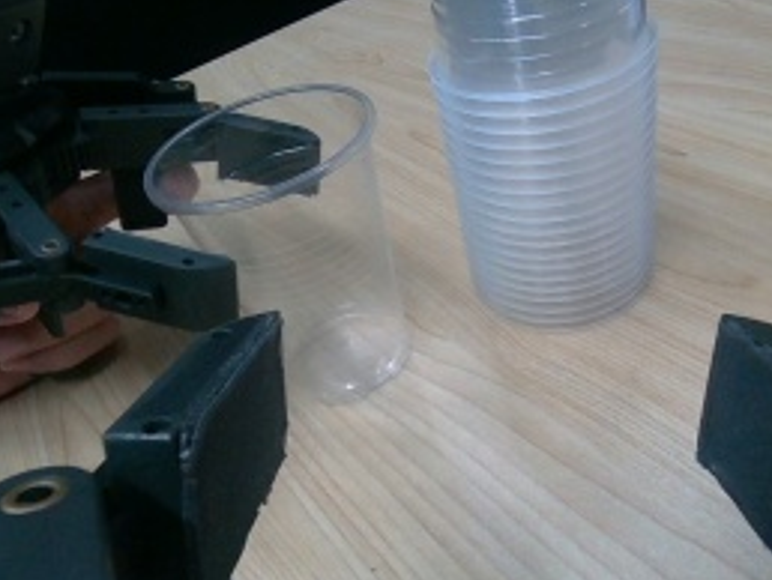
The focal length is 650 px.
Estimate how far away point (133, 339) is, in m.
0.29
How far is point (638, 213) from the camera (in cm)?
21.5
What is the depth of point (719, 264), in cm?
24.7
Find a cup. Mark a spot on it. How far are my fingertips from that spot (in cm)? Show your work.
Where the fingertips would meet: at (481, 378), depth ≈ 11.2 cm
Cup: at (282, 216), depth ≈ 18.2 cm
Forward = object depth - fingertip depth = 18.2 - 11.2 = 7.0 cm
Right of the fingertips ≈ -5.0 cm
Down from the fingertips ≈ -4.0 cm
Distance = sqrt(forward^2 + right^2 + down^2) = sqrt(7.0^2 + (-5.0)^2 + (-4.0)^2) = 9.5 cm
